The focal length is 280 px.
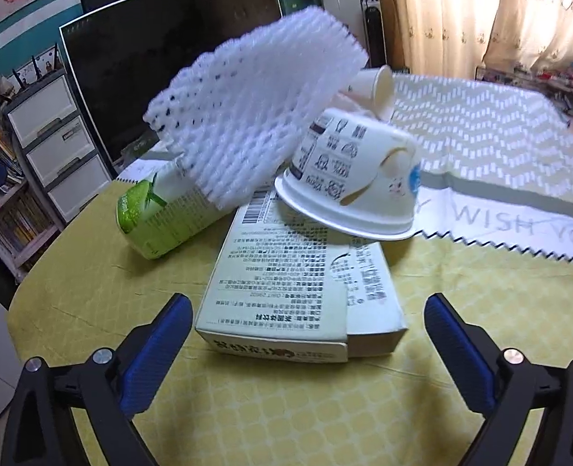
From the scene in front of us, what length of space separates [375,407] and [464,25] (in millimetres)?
2886

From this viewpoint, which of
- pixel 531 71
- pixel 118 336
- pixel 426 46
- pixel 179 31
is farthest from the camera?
pixel 426 46

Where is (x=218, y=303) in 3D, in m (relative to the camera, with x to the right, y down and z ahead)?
(-0.033, 0.034, 0.132)

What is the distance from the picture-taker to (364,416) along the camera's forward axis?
104mm

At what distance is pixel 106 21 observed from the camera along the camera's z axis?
917mm

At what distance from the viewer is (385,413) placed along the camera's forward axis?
10.3 centimetres

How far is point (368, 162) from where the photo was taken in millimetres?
133

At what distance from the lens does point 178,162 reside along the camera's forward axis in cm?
17.7

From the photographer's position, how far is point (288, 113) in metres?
0.168

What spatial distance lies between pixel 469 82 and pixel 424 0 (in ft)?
8.400

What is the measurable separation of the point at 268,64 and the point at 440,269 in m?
0.162

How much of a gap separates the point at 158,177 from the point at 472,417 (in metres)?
0.240

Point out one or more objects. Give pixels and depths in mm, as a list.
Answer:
- flat printed carton (291, 294): 127 mm
- small paper cup (377, 88): 262 mm
- upturned white paper bowl (351, 188): 136 mm

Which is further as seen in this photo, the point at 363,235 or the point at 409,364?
the point at 363,235

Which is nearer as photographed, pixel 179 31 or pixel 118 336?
pixel 118 336

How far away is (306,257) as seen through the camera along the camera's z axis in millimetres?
140

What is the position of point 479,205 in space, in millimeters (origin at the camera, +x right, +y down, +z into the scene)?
(141, -19, 172)

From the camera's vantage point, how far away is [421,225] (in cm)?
17.4
